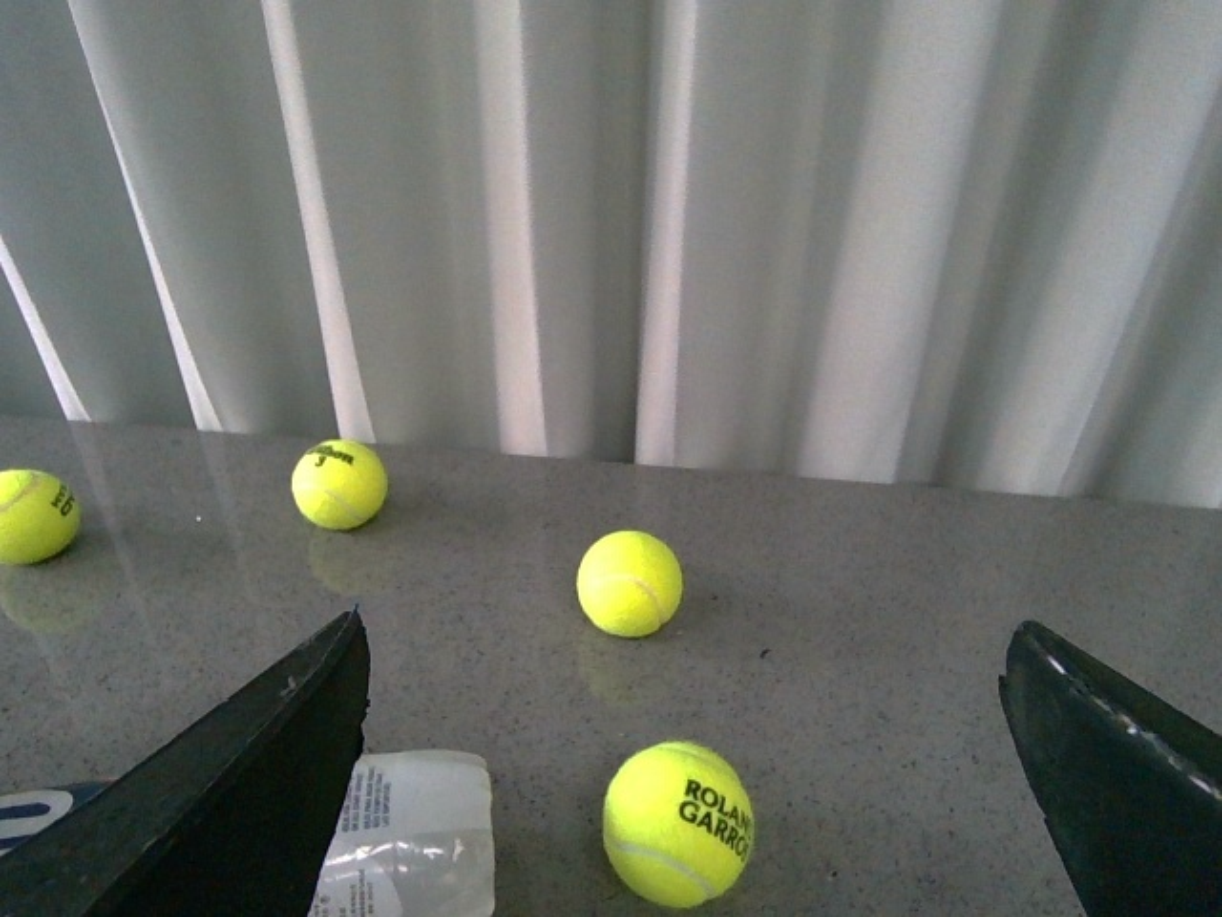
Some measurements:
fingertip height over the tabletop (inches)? 10.8 inches
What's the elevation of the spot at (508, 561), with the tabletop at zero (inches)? 0.0 inches
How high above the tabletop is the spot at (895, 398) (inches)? 2.9 inches
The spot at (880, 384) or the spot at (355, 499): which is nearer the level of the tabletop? the spot at (355, 499)
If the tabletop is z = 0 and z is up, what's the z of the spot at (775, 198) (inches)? 9.0 inches
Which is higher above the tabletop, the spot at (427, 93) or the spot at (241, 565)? the spot at (427, 93)
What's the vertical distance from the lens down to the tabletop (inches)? 13.6 inches
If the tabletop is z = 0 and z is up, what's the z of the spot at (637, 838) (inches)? 2.2 inches
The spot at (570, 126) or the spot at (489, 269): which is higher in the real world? the spot at (570, 126)
